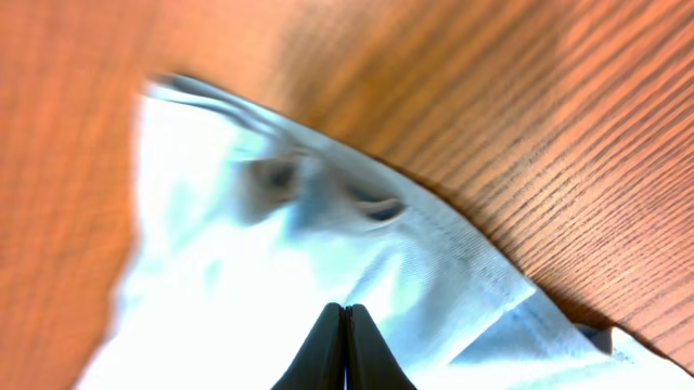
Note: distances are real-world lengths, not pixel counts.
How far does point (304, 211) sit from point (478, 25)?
0.092 metres

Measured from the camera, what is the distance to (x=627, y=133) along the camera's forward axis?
0.402 feet

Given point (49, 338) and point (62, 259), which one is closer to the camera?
point (62, 259)

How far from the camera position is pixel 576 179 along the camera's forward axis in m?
0.131

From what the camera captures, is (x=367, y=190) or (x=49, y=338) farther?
(x=49, y=338)

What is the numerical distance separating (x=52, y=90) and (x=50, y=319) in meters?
0.132

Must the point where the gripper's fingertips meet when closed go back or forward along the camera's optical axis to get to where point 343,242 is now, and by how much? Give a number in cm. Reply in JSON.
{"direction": "forward", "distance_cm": 5.6}

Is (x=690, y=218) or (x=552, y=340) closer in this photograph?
(x=690, y=218)

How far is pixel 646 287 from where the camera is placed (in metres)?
0.148

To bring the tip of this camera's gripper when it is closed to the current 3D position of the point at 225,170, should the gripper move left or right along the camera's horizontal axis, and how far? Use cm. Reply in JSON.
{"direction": "left", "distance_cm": 4.7}

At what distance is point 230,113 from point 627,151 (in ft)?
0.476

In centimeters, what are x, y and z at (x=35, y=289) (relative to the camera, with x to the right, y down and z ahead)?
(-16.3, 5.1, 18.4)

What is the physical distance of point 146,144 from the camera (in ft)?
0.460

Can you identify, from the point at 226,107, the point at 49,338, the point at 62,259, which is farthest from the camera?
the point at 49,338

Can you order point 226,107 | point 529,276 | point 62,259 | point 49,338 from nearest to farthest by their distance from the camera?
1. point 226,107
2. point 529,276
3. point 62,259
4. point 49,338

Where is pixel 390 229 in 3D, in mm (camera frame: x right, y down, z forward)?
(19, 15, 146)

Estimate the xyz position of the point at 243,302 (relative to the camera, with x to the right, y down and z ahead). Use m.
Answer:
(-0.049, 0.054, 0.173)

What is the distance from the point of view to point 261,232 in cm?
15.1

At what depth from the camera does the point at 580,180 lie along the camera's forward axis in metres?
0.131

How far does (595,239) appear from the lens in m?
0.141

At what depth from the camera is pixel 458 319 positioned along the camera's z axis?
162mm

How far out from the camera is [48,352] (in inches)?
8.04

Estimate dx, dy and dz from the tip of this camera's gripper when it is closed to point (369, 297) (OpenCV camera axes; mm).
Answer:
(12, 13, 68)

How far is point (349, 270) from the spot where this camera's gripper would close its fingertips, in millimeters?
63

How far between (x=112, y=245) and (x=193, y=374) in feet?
0.292

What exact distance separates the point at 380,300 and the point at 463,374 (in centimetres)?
6.2

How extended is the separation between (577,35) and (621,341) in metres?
0.138
